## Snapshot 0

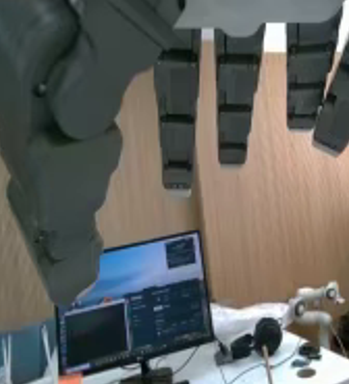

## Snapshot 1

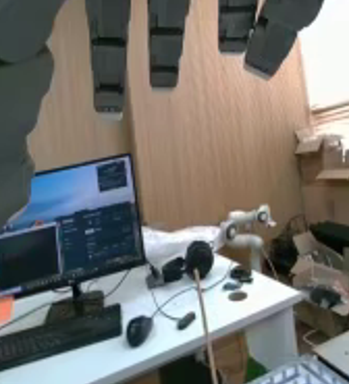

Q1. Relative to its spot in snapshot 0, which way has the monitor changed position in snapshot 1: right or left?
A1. Left.

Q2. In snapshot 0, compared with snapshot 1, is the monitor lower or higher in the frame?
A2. Lower.

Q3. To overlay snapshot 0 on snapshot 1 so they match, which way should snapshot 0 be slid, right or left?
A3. Left.

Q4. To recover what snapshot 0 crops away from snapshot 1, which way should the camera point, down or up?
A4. Down.

